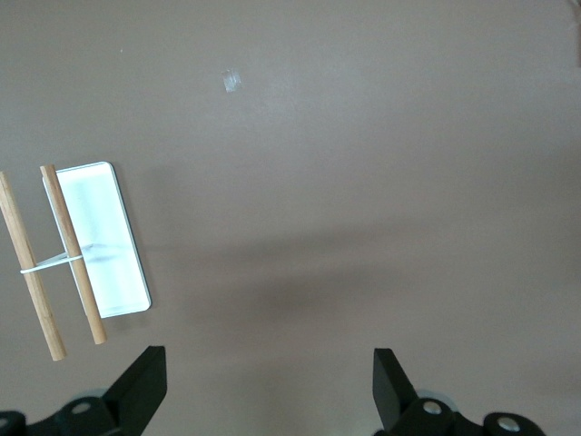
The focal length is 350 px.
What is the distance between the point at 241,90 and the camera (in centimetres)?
51.7

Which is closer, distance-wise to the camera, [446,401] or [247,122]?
[247,122]

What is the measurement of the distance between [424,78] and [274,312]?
428mm

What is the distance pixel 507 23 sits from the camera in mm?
500

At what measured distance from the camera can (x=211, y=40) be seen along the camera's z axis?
505 mm

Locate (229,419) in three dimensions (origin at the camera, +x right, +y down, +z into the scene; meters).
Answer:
(-0.112, 0.345, 0.610)

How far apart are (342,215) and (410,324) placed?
216mm

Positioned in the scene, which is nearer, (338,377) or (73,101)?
(73,101)

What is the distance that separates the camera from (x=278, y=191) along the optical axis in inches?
21.36

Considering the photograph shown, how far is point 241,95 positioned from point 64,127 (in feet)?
0.899

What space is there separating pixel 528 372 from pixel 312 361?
36.8 centimetres

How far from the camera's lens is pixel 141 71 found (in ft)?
1.683

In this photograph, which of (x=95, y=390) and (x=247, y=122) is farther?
(x=95, y=390)

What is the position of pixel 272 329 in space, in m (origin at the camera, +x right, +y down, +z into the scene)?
(-0.034, 0.177, 0.581)

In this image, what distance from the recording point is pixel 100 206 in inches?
21.40

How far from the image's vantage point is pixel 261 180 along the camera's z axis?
1.770ft

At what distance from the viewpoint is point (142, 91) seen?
518 millimetres

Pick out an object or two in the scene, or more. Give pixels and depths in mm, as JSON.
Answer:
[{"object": "white tray", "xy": [105, 239], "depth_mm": 552}]
